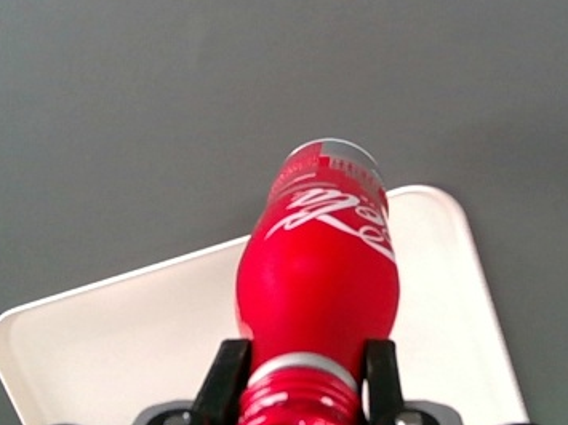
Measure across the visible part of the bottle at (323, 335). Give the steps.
True span ≈ 3.9 cm
Endpoints: (244, 334), (388, 336)
Span in the image = √((388 - 244)² + (336 - 334)²) = 144 px
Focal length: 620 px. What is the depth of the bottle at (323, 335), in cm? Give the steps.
Distance from the camera = focal length × true span / span in the image = 620 × 3.9 / 144 = 16.8 cm
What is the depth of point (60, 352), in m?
0.49
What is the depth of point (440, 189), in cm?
44.9
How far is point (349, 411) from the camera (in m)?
0.12
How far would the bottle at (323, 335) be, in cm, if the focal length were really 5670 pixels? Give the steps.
Distance from the camera = focal length × true span / span in the image = 5670 × 3.9 / 144 = 153.6 cm
